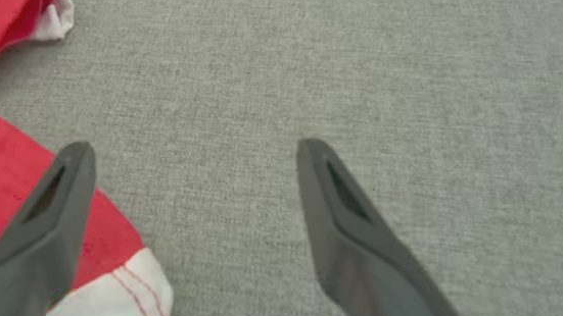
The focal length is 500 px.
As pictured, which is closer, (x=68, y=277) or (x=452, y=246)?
(x=68, y=277)

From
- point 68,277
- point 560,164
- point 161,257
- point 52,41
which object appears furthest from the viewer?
point 52,41

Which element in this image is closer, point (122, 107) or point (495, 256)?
point (495, 256)

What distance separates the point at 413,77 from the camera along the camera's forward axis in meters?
0.188

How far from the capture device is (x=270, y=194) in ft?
0.512

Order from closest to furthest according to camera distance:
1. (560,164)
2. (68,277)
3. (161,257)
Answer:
(68,277)
(161,257)
(560,164)

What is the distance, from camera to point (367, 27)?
0.673 ft

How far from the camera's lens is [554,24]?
0.211 m

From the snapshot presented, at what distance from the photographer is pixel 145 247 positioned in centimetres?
13.1

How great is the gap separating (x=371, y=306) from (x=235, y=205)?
0.079m

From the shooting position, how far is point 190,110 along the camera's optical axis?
0.174m

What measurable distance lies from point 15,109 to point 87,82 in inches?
1.11

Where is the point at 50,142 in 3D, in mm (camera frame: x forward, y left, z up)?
(162, 79, 5)

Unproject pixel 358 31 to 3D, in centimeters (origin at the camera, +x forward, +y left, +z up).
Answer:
(20.3, -2.9, 5.0)

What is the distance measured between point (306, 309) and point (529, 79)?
11.6 cm

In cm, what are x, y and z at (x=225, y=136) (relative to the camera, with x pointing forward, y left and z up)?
(16.8, 1.9, 0.7)

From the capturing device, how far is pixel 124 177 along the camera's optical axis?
0.156m

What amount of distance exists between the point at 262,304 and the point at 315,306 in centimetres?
1.4

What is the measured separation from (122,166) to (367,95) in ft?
0.286

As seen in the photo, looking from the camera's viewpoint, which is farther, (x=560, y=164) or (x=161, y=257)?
(x=560, y=164)

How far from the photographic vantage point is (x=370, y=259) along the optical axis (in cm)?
8.4

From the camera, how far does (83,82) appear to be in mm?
180

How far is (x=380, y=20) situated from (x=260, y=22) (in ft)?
0.155
